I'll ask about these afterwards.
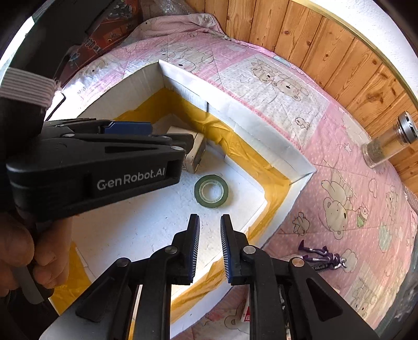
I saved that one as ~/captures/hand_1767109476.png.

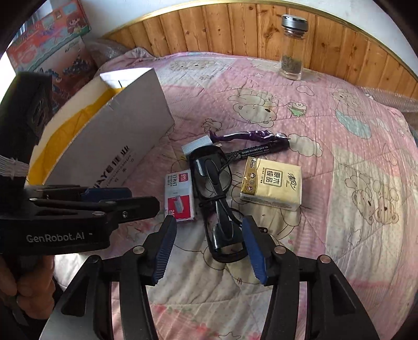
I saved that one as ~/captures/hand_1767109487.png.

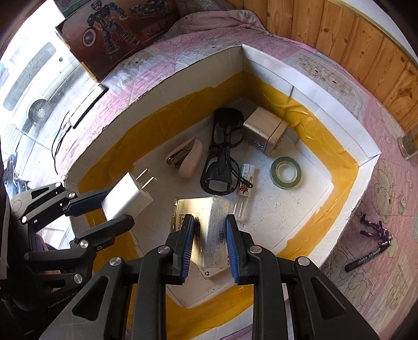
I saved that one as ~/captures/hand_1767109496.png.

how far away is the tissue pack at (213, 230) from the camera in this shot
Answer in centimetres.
11.0
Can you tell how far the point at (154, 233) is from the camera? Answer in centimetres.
22.6
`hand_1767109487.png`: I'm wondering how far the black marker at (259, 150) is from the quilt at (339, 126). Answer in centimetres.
21.1
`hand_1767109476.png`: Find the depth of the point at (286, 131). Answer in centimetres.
26.9
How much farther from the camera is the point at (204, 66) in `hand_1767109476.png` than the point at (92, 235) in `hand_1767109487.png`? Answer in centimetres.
26.3
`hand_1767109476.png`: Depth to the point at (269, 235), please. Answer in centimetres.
10.5
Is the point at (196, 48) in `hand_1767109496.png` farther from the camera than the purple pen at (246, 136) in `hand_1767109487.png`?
yes
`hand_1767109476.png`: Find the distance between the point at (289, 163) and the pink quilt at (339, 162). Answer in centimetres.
23.3
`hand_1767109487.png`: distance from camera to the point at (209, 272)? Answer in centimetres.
16.2
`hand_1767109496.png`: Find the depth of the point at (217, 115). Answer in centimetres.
24.4
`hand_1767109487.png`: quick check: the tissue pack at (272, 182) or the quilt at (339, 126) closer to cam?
tissue pack
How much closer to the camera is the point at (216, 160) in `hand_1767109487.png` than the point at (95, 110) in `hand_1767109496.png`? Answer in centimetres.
15.7
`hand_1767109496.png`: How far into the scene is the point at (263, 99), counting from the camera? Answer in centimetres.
21.8
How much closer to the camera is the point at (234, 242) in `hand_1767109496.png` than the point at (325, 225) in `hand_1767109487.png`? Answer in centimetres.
7.6
